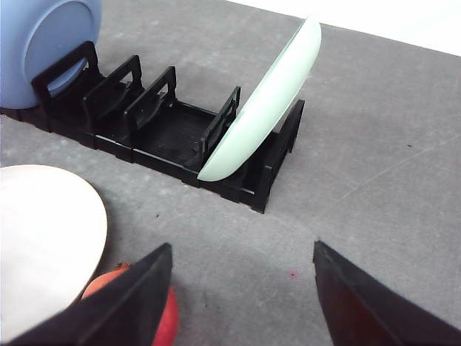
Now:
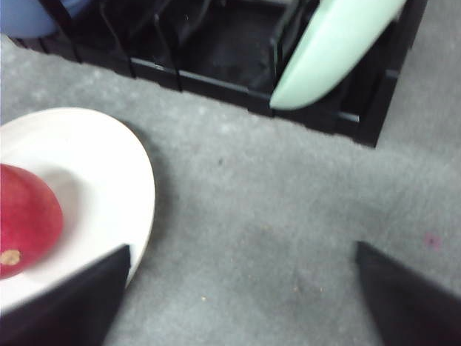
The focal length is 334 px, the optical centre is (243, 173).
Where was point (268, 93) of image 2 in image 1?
[197, 171]
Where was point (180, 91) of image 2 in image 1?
[132, 162]
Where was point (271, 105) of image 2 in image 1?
[198, 178]
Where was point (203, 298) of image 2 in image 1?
hidden
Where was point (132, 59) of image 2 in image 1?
[97, 136]
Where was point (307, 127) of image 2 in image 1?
[221, 196]
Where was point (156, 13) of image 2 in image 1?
[125, 109]
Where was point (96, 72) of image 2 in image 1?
[63, 141]
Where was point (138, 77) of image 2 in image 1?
[98, 148]
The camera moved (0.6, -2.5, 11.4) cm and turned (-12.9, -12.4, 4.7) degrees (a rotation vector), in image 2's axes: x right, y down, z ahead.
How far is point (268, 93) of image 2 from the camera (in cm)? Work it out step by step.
Match in image 1: (197, 171)
Lens distortion: small
With the camera's turn undone = (197, 171) rotated by (12.9, 12.4, -4.7) degrees = (266, 95)
Shift in x = 266 - 268 = -2 px, too small to triangulate
Depth by eye ≈ 26.1 cm
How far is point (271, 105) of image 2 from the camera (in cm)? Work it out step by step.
Match in image 1: (198, 178)
Lens distortion: small
With the camera's turn undone = (198, 178) rotated by (12.9, 12.4, -4.7) degrees = (268, 102)
Shift in x = 268 - 271 = -3 px, too small to triangulate
Depth by eye ≈ 20.8 cm
